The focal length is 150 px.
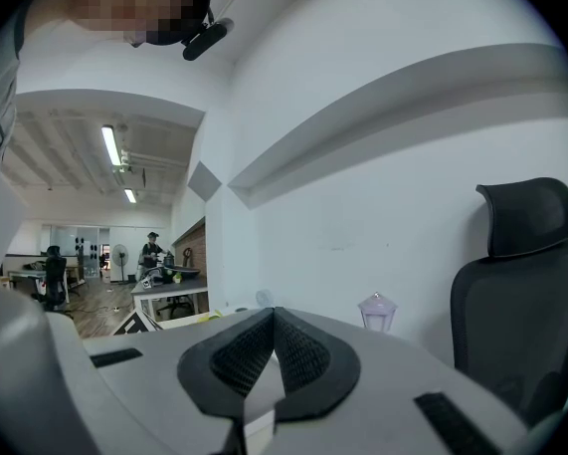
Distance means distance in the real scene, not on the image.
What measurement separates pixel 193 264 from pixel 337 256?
261.1 centimetres

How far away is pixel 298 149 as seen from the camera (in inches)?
25.38

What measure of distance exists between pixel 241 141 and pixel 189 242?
2590 mm

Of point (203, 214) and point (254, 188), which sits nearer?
point (254, 188)

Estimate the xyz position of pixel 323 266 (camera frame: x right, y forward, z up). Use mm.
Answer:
(160, 581, -154)

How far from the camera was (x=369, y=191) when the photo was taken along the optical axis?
0.472 metres

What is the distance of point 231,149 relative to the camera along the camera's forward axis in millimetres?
906

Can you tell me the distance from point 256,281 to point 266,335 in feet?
2.848

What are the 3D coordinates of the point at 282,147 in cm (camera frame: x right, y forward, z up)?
(-0.6, 61.8, 34.8)

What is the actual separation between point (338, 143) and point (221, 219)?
74.1cm

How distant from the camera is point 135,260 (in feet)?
13.581

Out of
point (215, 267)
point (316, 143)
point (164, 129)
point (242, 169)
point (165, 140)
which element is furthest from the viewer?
point (165, 140)

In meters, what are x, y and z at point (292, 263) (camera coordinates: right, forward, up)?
(0.043, 0.697, -0.169)

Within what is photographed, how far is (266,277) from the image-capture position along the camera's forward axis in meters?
0.834

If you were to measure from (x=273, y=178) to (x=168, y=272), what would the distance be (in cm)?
162.7

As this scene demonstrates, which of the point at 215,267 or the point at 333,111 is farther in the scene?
the point at 215,267

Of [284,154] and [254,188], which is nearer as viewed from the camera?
[284,154]

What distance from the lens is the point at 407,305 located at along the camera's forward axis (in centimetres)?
35.2

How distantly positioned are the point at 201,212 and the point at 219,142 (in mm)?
871

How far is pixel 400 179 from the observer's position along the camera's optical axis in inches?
15.75

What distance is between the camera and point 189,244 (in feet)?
8.694

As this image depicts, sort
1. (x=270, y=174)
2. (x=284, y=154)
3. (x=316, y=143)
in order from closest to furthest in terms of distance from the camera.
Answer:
(x=316, y=143)
(x=284, y=154)
(x=270, y=174)

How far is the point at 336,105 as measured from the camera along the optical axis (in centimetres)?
40.0
